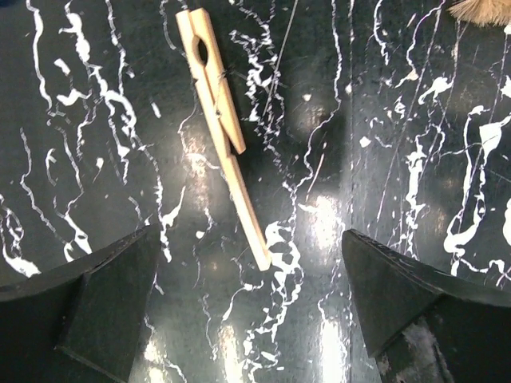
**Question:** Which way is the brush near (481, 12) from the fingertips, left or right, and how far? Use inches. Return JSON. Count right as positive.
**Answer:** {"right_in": 4.9}

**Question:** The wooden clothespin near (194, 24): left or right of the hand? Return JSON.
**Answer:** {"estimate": "left"}

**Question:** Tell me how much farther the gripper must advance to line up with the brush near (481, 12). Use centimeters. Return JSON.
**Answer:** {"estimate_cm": 10.2}

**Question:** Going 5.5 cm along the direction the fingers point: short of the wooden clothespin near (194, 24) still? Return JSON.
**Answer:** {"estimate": true}

